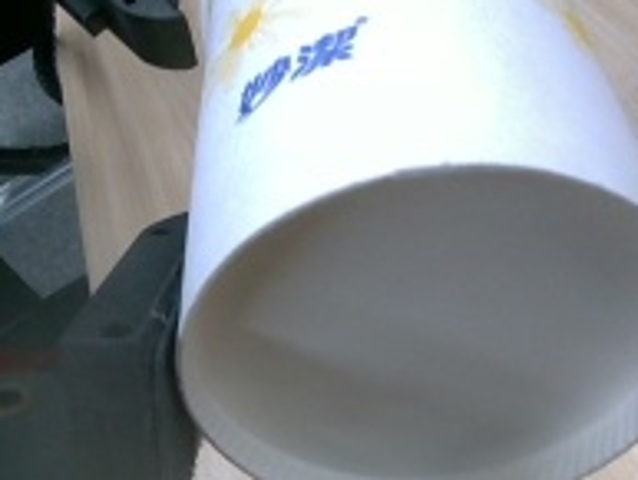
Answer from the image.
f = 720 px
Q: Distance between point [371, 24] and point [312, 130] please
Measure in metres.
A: 0.013 m
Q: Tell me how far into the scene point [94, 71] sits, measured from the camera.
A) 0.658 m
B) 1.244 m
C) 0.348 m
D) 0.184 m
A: C)
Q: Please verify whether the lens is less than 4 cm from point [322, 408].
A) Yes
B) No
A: B)
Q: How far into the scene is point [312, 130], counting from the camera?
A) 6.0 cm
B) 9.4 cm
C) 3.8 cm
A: A)
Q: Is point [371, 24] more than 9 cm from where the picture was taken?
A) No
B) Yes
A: A)
